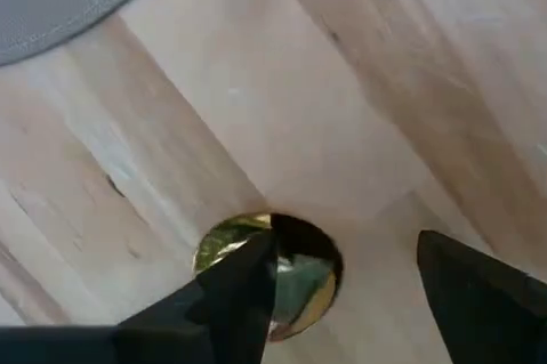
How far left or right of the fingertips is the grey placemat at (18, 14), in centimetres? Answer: 12 cm to the left.
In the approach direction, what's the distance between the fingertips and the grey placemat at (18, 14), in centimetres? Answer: The grey placemat at (18, 14): 5 cm.
